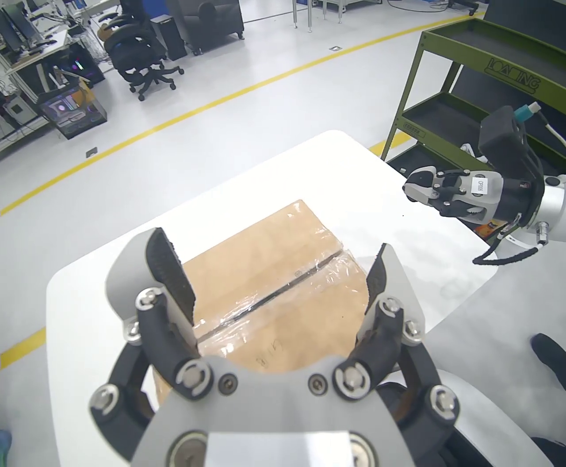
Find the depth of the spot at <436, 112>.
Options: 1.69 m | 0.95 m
0.95 m
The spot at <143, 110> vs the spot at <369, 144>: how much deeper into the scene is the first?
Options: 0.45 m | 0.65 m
0.65 m
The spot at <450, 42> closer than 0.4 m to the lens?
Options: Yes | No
No
